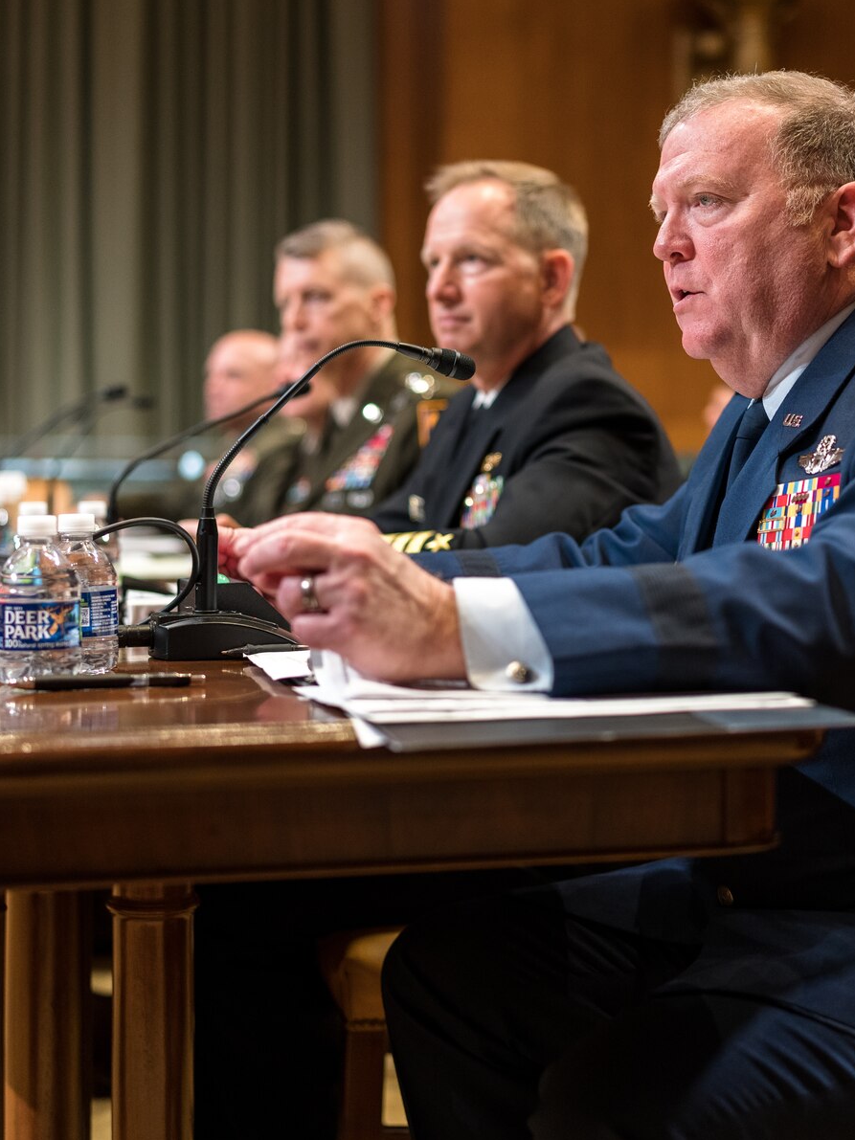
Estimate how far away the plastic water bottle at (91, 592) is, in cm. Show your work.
Edge pixels: (81, 512), (107, 671)
Actual size across the line of sight ≈ 14.2 cm
Size in the image = √((107 − 81)² + (671 − 512)²) = 161 px
Focal length ≈ 1640 px
Distance = focal length × actual size / size in the image = 1640 × 14.2 / 161 = 144.6 cm
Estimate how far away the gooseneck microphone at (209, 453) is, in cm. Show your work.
Edge pixels: (115, 518), (288, 415)
Actual size across the line of sight ≈ 27.0 cm
Size in the image = √((288 − 115)² + (518 − 415)²) = 201 px
Distance = focal length × actual size / size in the image = 1640 × 27.0 / 201 = 220.3 cm
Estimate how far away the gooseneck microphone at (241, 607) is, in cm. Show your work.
Edge pixels: (398, 340), (183, 659)
Actual size across the line of sight ≈ 34.6 cm
Size in the image = √((398 − 183)² + (659 − 340)²) = 385 px
Distance = focal length × actual size / size in the image = 1640 × 34.6 / 385 = 147.4 cm
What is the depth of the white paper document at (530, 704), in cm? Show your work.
Edge pixels: (257, 658), (794, 707)
Actual size across the line of sight ≈ 34.4 cm
Size in the image = √((794 − 257)² + (707 − 658)²) = 539 px
Distance = focal length × actual size / size in the image = 1640 × 34.4 / 539 = 104.7 cm
